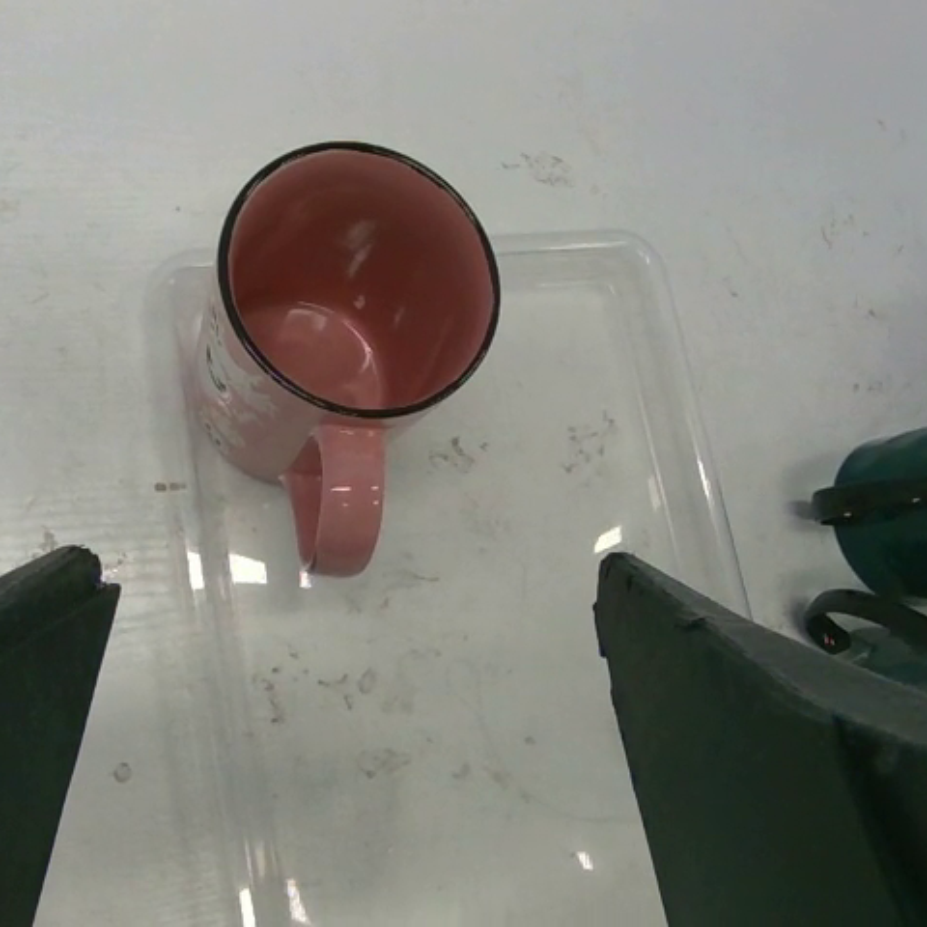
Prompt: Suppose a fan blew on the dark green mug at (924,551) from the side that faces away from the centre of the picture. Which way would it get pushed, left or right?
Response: Left

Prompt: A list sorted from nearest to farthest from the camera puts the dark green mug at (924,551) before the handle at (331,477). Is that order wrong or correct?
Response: Wrong

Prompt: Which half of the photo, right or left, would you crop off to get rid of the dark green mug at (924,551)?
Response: Right

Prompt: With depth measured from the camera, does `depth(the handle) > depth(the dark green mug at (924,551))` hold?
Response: No

